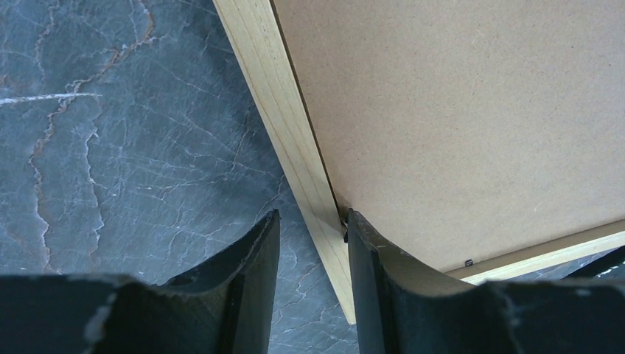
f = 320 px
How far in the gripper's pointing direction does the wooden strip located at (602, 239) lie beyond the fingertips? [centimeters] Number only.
1
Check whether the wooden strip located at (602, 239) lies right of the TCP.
Yes.
